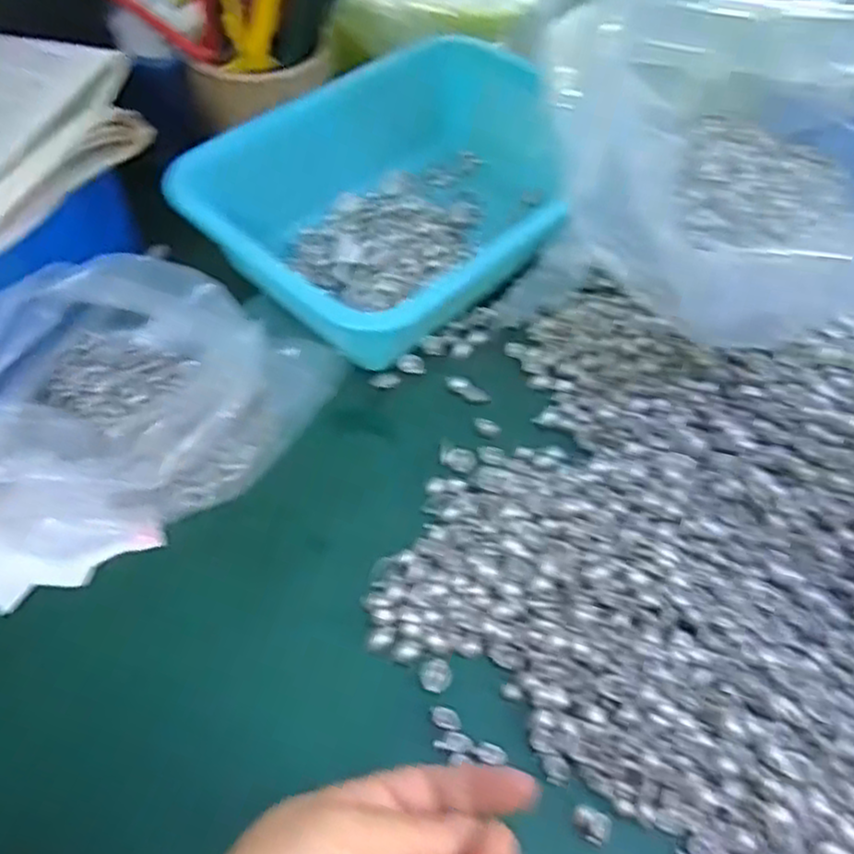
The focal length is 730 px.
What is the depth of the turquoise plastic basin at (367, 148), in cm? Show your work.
Opposite edges: (209, 239), (539, 74)
True size ≈ 24.6 cm
Apparent size = √((539 − 209)² + (239 − 74)²) = 369 px
Depth = focal length × true size / apparent size = 730 × 24.6 / 369 = 48.7 cm
